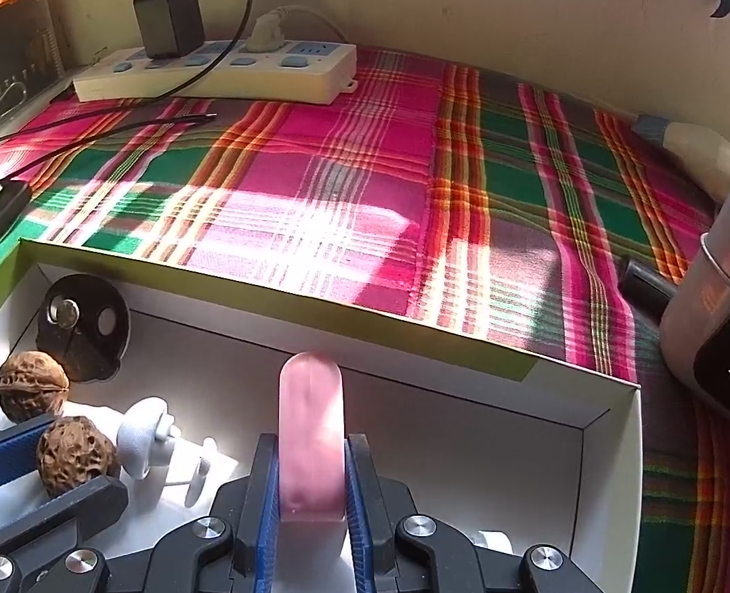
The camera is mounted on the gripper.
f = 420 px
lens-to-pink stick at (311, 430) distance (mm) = 106
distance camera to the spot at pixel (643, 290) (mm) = 177
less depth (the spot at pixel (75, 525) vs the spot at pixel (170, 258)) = spot at pixel (75, 525)
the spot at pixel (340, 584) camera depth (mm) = 100
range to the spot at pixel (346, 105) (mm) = 273
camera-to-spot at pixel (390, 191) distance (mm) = 210
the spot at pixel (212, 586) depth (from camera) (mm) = 57
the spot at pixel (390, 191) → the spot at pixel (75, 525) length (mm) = 196
